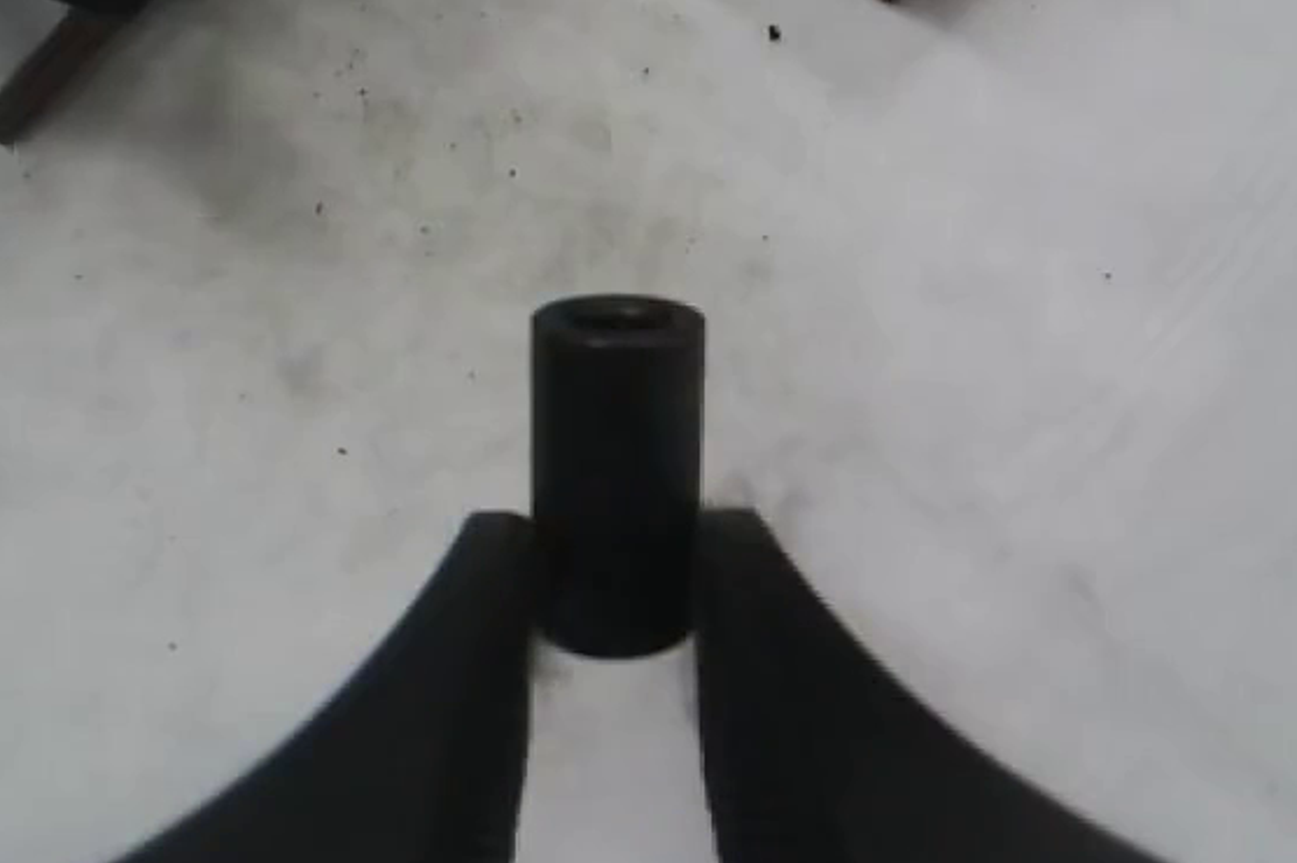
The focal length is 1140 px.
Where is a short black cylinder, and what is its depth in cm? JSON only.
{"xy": [619, 362], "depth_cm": 10.7}
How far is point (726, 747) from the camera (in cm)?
10.0
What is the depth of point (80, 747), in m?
0.225
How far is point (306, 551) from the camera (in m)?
0.239
